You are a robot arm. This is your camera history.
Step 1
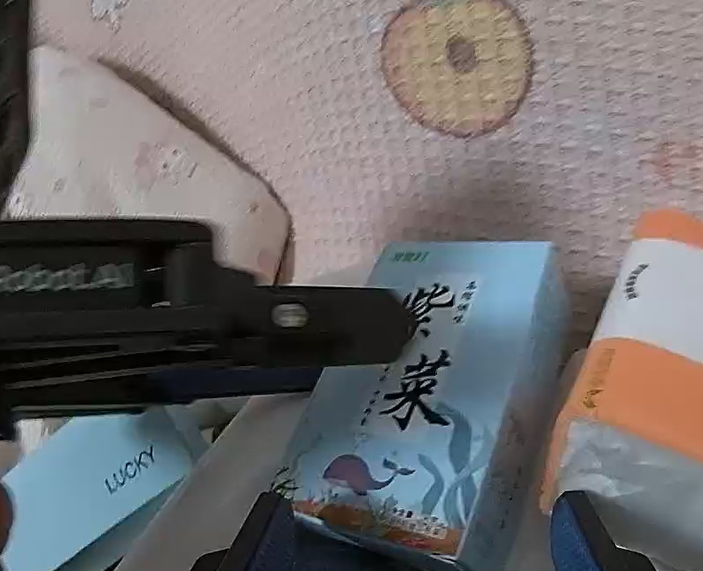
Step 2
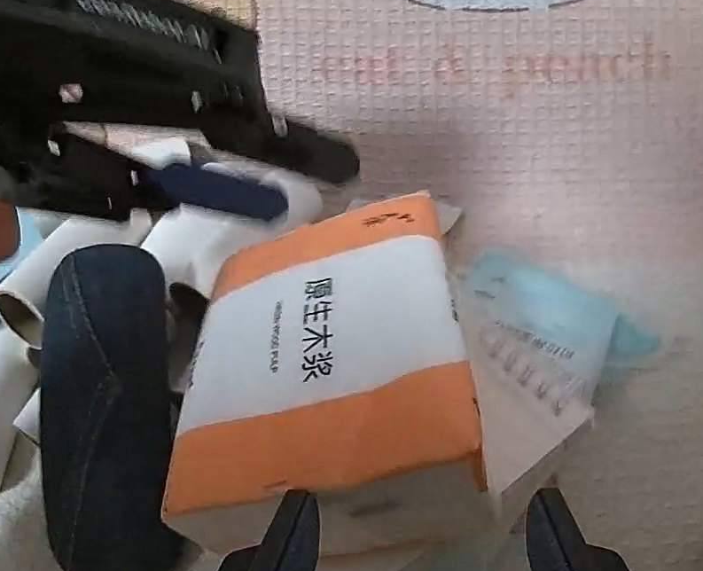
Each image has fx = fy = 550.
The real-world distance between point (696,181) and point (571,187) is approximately 92 millimeters.
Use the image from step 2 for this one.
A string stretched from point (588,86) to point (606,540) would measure 286 millimeters.
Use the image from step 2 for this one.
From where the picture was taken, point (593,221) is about 333 millimeters away.
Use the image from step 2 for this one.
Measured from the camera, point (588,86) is 328 millimeters away.
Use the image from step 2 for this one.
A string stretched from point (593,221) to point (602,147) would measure 54 millimeters.
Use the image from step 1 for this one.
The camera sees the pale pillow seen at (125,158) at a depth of 304 millimeters.
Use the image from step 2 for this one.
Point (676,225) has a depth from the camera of 323 millimeters.
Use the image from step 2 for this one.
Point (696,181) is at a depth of 321 millimeters.
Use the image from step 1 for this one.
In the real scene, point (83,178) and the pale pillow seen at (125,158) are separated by 29 millimeters, point to point.
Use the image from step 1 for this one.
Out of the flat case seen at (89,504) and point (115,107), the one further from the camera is point (115,107).
